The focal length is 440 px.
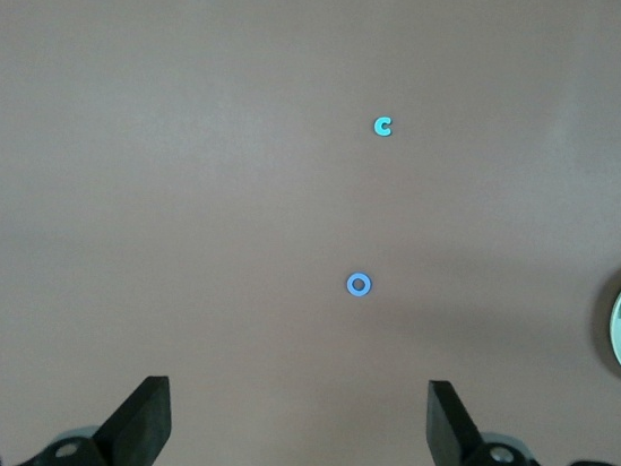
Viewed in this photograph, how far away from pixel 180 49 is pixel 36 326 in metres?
0.458

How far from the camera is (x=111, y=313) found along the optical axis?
0.653 metres

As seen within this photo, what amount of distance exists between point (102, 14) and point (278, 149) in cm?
30.6

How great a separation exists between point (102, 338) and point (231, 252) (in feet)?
0.774

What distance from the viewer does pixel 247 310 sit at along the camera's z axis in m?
0.639

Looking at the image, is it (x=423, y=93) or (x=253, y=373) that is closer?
(x=423, y=93)

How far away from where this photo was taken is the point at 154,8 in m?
0.606

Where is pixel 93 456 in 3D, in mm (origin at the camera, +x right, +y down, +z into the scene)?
(-53, 55, 109)

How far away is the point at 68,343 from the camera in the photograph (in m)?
0.663

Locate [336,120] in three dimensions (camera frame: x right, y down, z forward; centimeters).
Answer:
(3.6, -15.5, 60.4)

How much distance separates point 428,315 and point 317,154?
277mm

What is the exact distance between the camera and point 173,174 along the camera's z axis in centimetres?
62.7

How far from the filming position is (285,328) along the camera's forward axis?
0.638m

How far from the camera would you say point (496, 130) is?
59.1cm

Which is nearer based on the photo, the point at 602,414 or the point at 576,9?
the point at 576,9

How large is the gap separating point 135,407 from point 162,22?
1.982 ft

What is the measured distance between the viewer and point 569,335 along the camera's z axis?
2.004ft

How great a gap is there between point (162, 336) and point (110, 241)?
158 millimetres

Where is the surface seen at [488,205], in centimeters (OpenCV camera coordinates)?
(24.8, -3.9, 60.1)

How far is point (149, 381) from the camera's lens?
14.9 cm
